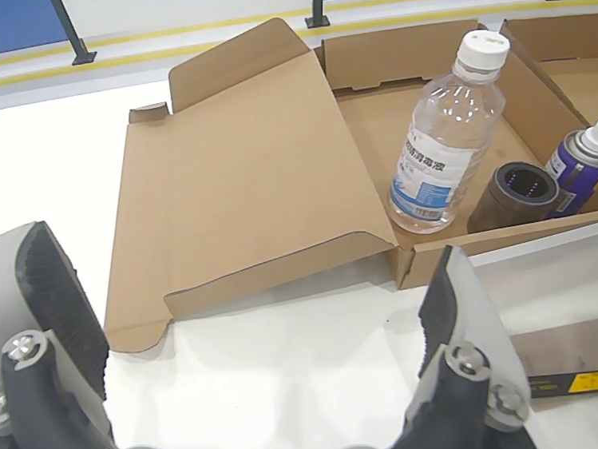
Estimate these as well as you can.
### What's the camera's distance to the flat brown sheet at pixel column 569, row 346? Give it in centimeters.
Approximately 29.5cm.

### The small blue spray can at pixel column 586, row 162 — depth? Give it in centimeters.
Depth: 28.9cm.

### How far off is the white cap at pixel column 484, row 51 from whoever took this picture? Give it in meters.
Around 0.242m.

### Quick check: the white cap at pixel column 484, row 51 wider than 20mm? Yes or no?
yes

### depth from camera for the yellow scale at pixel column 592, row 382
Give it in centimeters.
Approximately 27.2cm.

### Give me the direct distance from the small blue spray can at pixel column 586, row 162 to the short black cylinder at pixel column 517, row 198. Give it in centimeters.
Around 5.8cm, point to point.

